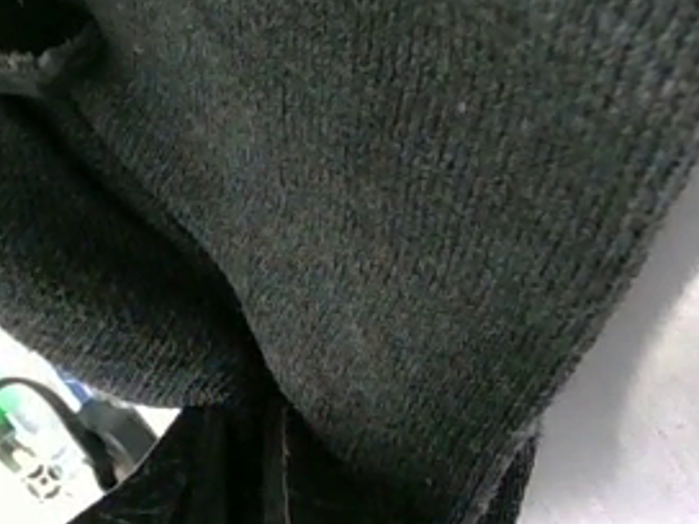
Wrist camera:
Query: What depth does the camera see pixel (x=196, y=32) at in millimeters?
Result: 105 mm
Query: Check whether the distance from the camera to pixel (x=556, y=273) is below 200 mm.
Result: Yes
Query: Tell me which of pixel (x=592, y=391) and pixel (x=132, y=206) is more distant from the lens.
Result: Pixel (x=132, y=206)
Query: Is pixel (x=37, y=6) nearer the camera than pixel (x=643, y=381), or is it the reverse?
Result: Pixel (x=643, y=381)
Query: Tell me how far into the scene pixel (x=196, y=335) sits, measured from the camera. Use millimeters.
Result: 133 mm
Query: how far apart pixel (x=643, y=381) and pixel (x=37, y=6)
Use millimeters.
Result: 82 mm
